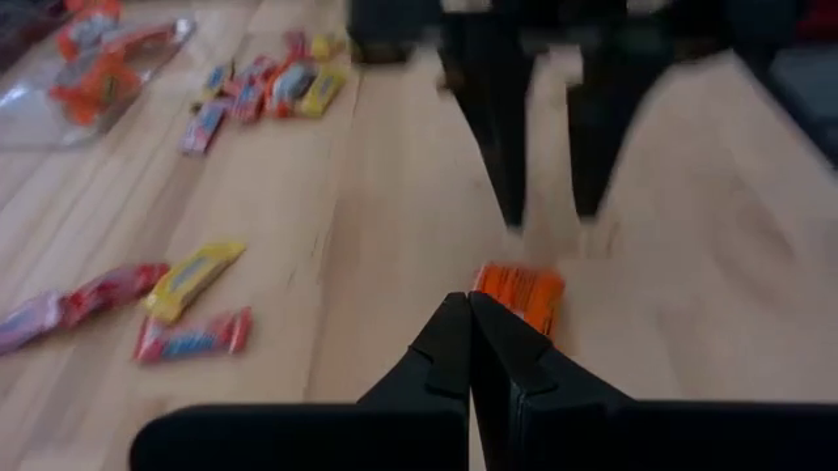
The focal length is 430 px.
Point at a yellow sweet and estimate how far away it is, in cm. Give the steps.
Location: (197, 272)
Opposite edges: (151, 316), (224, 242)
Span in pixels = √((224 − 151)² + (316 − 242)²) = 104 px
Real span ≈ 5.9 cm
Depth = focal length × real span / span in pixels = 430 × 5.9 / 104 = 24.4 cm
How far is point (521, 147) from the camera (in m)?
0.182
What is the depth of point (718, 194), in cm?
27.7
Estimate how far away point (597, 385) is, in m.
0.061
